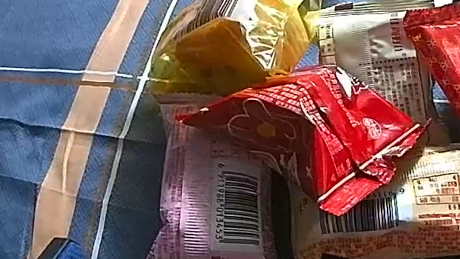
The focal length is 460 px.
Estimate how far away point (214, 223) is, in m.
0.177
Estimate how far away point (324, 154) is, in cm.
15.3
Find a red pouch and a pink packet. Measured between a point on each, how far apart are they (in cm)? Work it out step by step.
Red pouch: pixel (313, 123), depth ~ 15.7 cm
Pink packet: pixel (214, 243), depth ~ 17.5 cm
Offset across the image ~ 6.1 cm
Depth offset = 17.5 - 15.7 = 1.8 cm
Total distance = sqrt(offset across the image**2 + depth offset**2) = sqrt(6.1**2 + 1.8**2) = 6.4 cm
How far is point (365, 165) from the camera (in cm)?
16.3
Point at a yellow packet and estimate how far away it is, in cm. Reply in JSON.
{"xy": [243, 33], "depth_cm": 18.4}
